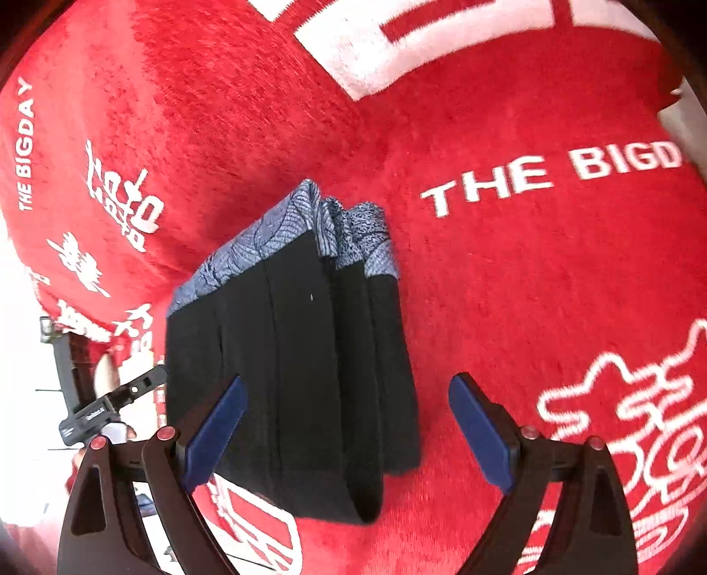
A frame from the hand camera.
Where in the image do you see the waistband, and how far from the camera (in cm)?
(287,230), 17 cm
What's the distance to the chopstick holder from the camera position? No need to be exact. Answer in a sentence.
The camera can't see the chopstick holder from here.
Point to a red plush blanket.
(507,275)
